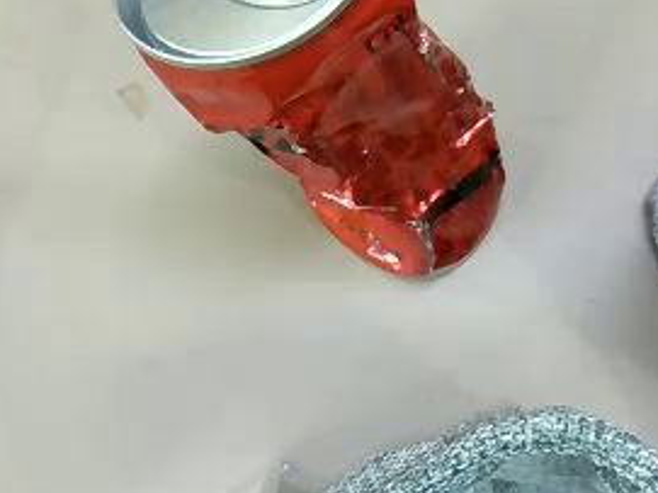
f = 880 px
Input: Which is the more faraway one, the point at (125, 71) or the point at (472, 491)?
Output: point at (125, 71)
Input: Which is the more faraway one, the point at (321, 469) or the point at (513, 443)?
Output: point at (321, 469)
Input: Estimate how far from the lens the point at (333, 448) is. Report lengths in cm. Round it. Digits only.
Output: 24
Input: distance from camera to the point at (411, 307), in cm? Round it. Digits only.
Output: 25
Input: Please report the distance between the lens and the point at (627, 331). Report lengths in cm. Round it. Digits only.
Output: 24
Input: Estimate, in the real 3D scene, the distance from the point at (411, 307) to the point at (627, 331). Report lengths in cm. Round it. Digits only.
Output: 6
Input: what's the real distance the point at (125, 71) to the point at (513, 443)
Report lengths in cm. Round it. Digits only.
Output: 18
